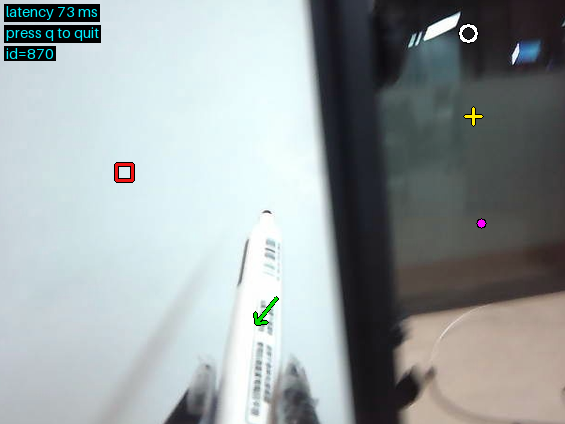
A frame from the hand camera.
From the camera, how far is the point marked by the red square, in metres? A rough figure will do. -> 0.3
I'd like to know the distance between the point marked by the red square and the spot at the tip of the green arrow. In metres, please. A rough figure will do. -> 0.2
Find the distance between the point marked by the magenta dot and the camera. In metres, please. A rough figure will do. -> 2.5
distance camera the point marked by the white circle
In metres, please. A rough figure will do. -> 2.3
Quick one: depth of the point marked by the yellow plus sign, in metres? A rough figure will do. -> 2.4
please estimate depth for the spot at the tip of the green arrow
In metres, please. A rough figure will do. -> 0.1
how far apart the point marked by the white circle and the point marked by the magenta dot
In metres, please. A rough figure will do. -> 1.1
